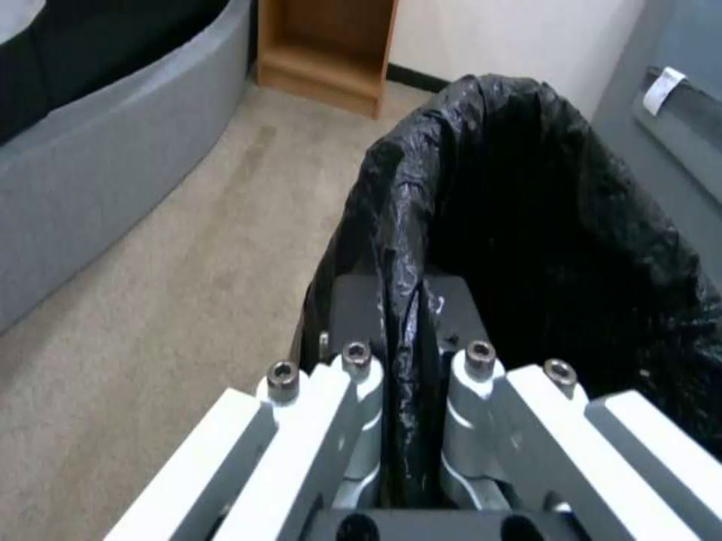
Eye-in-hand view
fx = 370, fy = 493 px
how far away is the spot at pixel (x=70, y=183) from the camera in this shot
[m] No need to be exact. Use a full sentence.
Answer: The spot at pixel (x=70, y=183) lies at roughly 0.54 meters from the camera.
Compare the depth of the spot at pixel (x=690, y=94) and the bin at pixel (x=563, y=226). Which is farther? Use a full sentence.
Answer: Of the spot at pixel (x=690, y=94) and the bin at pixel (x=563, y=226), the one farther from the camera is the spot at pixel (x=690, y=94).
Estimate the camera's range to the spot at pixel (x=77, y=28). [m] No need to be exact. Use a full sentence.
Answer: The distance between the lens and the spot at pixel (x=77, y=28) is 0.52 meters.
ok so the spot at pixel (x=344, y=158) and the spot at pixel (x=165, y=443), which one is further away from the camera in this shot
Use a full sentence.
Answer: In this photo, of the spot at pixel (x=344, y=158) and the spot at pixel (x=165, y=443), the more distant one is the spot at pixel (x=344, y=158).
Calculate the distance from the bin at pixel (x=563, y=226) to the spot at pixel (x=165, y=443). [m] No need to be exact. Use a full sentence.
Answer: Measured point to point, the bin at pixel (x=563, y=226) and the spot at pixel (x=165, y=443) are 0.49 meters apart.
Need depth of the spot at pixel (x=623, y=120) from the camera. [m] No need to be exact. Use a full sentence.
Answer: As far as I can tell, the spot at pixel (x=623, y=120) is 1.21 meters from the camera.
